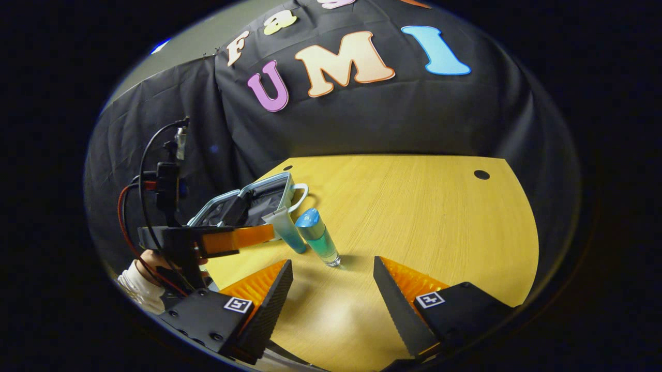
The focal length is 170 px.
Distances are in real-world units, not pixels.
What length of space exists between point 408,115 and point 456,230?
478 millimetres

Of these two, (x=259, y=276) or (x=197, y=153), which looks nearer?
(x=259, y=276)

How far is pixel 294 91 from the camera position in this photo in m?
0.651

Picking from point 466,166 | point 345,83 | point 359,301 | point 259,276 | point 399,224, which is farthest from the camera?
point 345,83

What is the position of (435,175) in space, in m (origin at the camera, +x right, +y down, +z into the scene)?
(0.325, -0.056, 0.451)

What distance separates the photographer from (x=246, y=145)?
107.4cm

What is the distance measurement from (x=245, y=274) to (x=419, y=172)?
615mm

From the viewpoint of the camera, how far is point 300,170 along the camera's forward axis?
79.8 cm

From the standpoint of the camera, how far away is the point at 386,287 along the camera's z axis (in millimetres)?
109

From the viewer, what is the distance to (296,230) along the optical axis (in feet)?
1.108

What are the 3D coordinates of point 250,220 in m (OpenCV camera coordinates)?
(-0.279, 0.112, 0.519)

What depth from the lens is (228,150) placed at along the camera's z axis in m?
1.074

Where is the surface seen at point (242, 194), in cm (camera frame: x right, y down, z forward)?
(-35.1, 1.3, 59.3)

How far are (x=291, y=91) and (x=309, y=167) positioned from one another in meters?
0.445

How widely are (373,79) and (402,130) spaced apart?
255mm

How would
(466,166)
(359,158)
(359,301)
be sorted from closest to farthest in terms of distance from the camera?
(359,301)
(466,166)
(359,158)

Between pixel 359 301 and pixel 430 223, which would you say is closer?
pixel 359 301

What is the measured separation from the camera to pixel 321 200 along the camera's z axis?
527 millimetres

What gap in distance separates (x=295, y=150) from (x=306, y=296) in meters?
0.843

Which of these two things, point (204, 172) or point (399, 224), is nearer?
point (399, 224)

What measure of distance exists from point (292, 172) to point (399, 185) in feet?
1.711

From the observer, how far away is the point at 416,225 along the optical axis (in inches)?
12.93

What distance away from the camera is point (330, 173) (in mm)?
672
